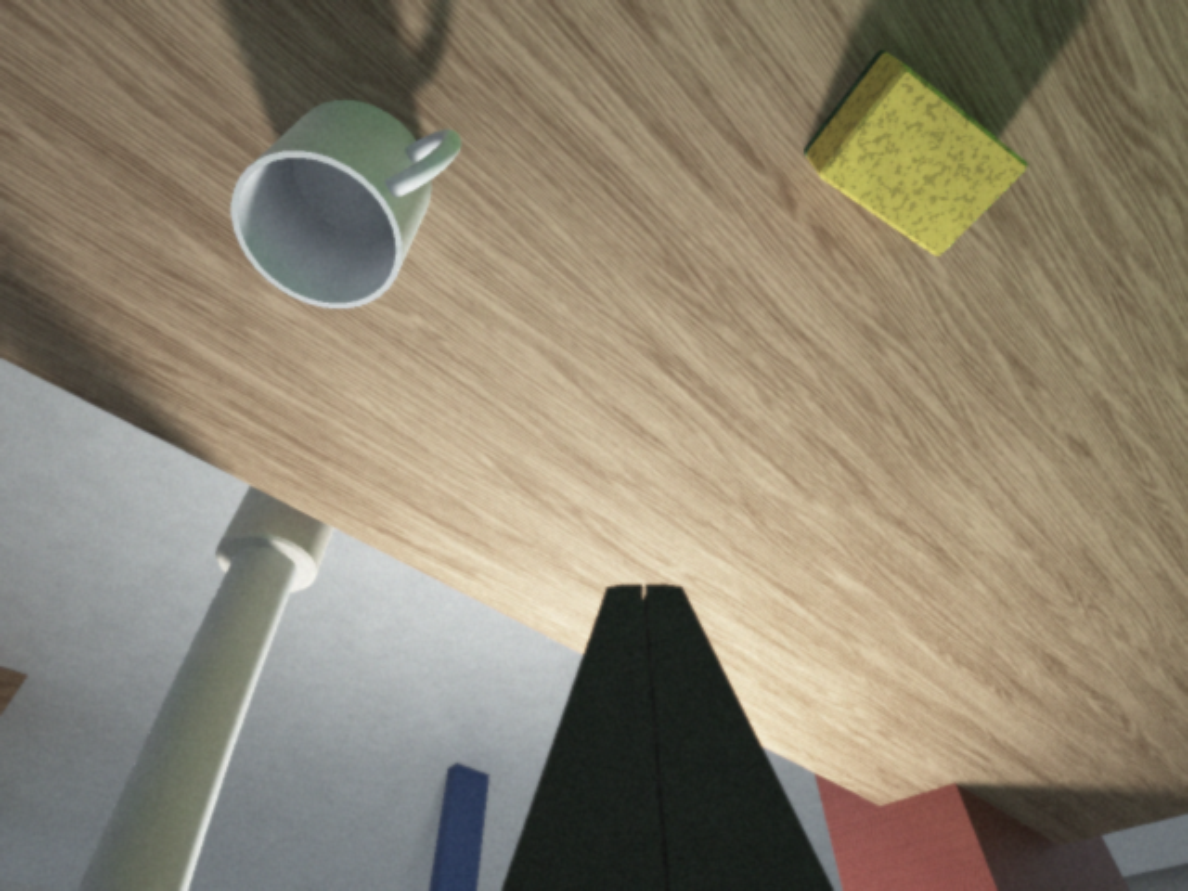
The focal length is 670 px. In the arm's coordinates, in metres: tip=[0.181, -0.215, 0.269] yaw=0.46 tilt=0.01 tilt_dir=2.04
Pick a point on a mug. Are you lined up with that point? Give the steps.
Mug: at (331, 212)
Where the gripper would land: (608, 112)
Error right in the picture ~ -0.173 m
Error up in the picture ~ -0.056 m
Picture right, in the arm's axes = (cos(yaw), sin(yaw)) = (cos(0.46), sin(0.46)) = (0.896, 0.444)
Picture up, in the arm's axes = (-sin(yaw), cos(yaw)) = (-0.444, 0.896)
Move = error right * picture right + error up * picture up = -0.173 * (0.896, 0.444) + (-0.056) * (-0.444, 0.896) = (-0.130, -0.127) m
Target = tip + move = (0.181, -0.215) + (-0.130, -0.127) = (0.051, -0.342) m
Length of the move = sqrt((-0.130)**2 + (-0.127)**2) = 0.182 m
Lined up (within 0.02 m)? 0.182 >= 0.02, so no
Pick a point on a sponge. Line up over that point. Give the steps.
Sponge: at (912, 154)
Where the gripper would land: (608, 112)
Error right in the picture ~ 0.162 m
Error up in the picture ~ -0.010 m
Picture right, in the arm's axes = (cos(yaw), sin(yaw)) = (cos(0.46), sin(0.46)) = (0.896, 0.444)
Picture up, in the arm's axes = (-sin(yaw), cos(yaw)) = (-0.444, 0.896)
Move = error right * picture right + error up * picture up = 0.162 * (0.896, 0.444) + (-0.010) * (-0.444, 0.896) = (0.150, 0.063) m
Target = tip + move = (0.181, -0.215) + (0.150, 0.063) = (0.331, -0.152) m
Length of the move = sqrt(0.150**2 + 0.063**2) = 0.163 m
Lined up to begin with (within 0.02 m)? 0.163 >= 0.02, so no
